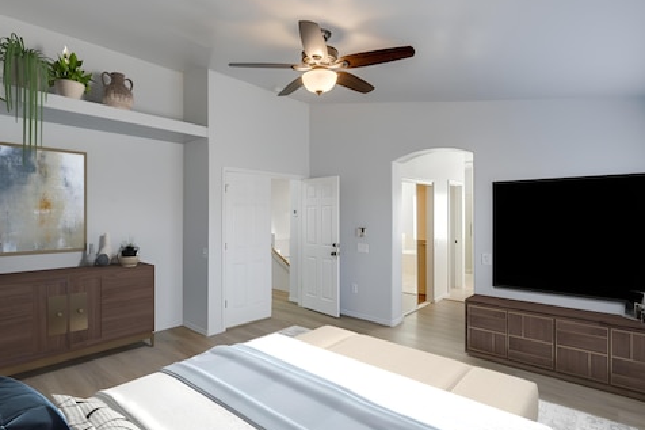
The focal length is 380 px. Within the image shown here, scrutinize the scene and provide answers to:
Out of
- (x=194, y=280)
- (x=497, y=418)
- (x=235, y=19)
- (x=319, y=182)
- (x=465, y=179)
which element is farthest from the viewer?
(x=465, y=179)

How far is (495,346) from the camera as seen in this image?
3.82 m

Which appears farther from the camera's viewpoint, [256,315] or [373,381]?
[256,315]

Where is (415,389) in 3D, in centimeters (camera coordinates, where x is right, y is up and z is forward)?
(44, -85, 191)

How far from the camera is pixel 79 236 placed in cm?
356

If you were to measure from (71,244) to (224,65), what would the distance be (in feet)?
7.99

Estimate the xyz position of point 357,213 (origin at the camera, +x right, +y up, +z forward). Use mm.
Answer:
(437, 20, 5141)

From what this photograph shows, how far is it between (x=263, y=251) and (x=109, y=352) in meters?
2.13

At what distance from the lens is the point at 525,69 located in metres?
3.05

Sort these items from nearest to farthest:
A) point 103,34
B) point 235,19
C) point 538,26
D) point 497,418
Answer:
point 497,418, point 538,26, point 235,19, point 103,34

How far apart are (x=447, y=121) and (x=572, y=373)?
8.76 feet

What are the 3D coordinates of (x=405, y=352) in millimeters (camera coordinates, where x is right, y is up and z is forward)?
(519, -878, 2512)

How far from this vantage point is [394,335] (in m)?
4.53

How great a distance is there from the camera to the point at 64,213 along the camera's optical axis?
346cm

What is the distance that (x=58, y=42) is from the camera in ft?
10.9

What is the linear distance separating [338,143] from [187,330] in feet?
10.3

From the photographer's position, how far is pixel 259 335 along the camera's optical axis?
431 centimetres

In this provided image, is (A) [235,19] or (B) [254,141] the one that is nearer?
(A) [235,19]

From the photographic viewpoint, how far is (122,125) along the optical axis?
356 centimetres

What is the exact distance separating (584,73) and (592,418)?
2463 mm

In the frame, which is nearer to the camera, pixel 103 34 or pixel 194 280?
pixel 103 34

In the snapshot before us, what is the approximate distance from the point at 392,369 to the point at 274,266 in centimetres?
496

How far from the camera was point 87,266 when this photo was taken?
3567 mm
